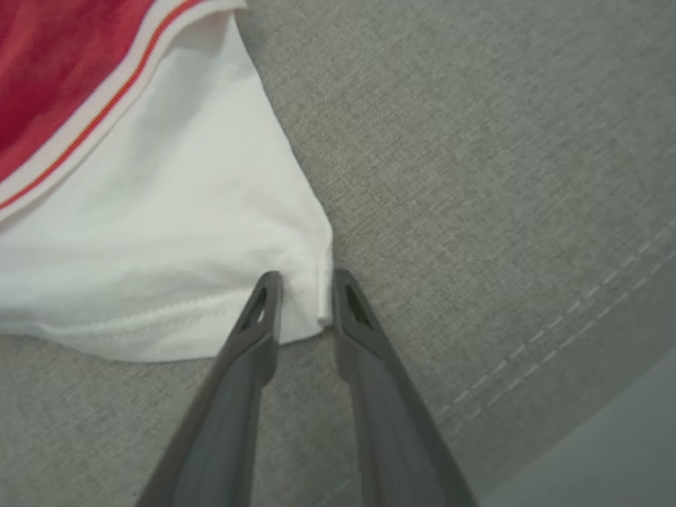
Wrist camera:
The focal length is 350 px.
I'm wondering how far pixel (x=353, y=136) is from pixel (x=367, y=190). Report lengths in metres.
0.020 metres.
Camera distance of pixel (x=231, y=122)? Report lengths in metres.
0.115 metres.
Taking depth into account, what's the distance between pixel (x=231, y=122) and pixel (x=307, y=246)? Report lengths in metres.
0.052 metres.
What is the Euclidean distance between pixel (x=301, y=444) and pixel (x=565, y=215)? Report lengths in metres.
0.095 metres.
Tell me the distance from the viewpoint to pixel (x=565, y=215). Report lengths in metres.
0.101 metres.
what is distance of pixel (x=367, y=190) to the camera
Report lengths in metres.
0.108 metres.
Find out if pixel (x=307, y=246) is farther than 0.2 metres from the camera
No.
